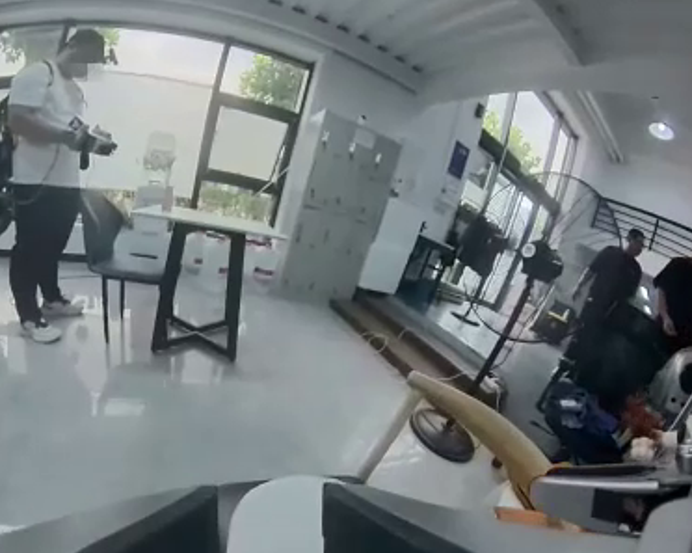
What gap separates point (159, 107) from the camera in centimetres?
285.2

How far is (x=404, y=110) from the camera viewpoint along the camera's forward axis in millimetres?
4096

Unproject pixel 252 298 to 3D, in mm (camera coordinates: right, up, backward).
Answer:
(-1054, -231, -3092)

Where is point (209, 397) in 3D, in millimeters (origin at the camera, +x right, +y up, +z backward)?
(-724, -640, -1296)

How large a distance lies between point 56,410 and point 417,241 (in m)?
4.530

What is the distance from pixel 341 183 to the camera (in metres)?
3.422

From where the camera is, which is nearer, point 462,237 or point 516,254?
point 462,237

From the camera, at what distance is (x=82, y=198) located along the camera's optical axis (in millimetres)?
1172

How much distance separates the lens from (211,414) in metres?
1.186

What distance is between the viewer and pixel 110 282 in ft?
7.426

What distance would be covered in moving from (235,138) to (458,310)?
4422mm

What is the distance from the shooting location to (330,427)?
4.816 ft

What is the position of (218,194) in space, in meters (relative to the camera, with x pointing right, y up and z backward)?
(-1.622, 1.153, -3.542)

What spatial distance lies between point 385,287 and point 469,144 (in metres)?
2.971

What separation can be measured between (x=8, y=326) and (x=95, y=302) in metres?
0.760

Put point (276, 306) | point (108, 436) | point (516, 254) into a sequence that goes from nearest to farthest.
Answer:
point (108, 436) → point (276, 306) → point (516, 254)

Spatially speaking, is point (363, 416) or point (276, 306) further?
point (276, 306)

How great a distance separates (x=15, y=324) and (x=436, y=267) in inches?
222.08

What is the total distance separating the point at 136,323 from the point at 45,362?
77.5 cm

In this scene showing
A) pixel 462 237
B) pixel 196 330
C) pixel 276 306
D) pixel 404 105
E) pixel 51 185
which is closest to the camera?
pixel 51 185

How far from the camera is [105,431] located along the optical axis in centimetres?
79.0

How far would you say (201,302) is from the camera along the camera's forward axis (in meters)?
2.505

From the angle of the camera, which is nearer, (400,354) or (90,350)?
(90,350)
